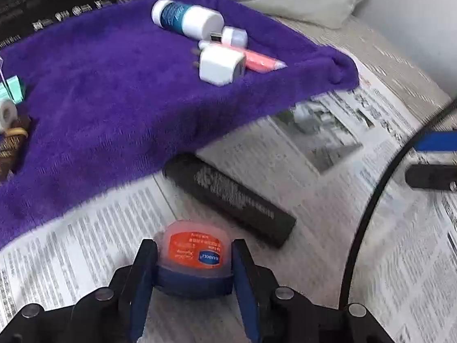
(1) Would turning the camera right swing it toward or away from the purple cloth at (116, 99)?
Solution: away from
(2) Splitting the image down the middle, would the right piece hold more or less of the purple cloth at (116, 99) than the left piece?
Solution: less
